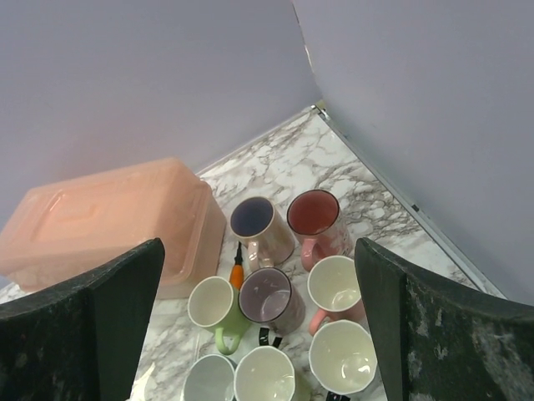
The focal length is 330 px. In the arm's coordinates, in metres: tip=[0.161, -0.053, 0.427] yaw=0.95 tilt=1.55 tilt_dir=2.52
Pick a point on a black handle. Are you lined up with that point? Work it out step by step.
Black handle: pixel (264, 332)
Going straight down, the gripper lands at: (373, 392)
Error right in the picture ≈ -0.132 m
Error up in the picture ≈ 0.076 m
Picture right, in the arm's axes = (cos(yaw), sin(yaw)) = (cos(0.95), sin(0.95)) = (0.582, 0.813)
Picture up, in the arm's axes = (-sin(yaw), cos(yaw)) = (-0.813, 0.582)
Move = error right × picture right + error up × picture up = -0.132 × (0.582, 0.813) + 0.076 × (-0.813, 0.582) = (-0.139, -0.063) m
Goal = tip + move = (0.161, -0.053) + (-0.139, -0.063) = (0.022, -0.116) m
Length of the move = √((-0.139)² + (-0.063)²) = 0.153 m
Lined up (within 0.02 m)? 0.153 ≥ 0.02, so no
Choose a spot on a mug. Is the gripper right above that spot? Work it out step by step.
Mug: pixel (214, 311)
Going straight down, the gripper lands at: (373, 392)
Error right in the picture ≈ -0.225 m
Error up in the picture ≈ 0.123 m
Picture right, in the arm's axes = (cos(yaw), sin(yaw)) = (cos(0.95), sin(0.95)) = (0.582, 0.813)
Picture up, in the arm's axes = (-sin(yaw), cos(yaw)) = (-0.813, 0.582)
Move = error right × picture right + error up × picture up = -0.225 × (0.582, 0.813) + 0.123 × (-0.813, 0.582) = (-0.231, -0.111) m
Goal = tip + move = (0.161, -0.053) + (-0.231, -0.111) = (-0.070, -0.164) m
Length of the move = √((-0.231)² + (-0.111)²) = 0.256 m
Lined up (within 0.02 m)? 0.256 ≥ 0.02, so no
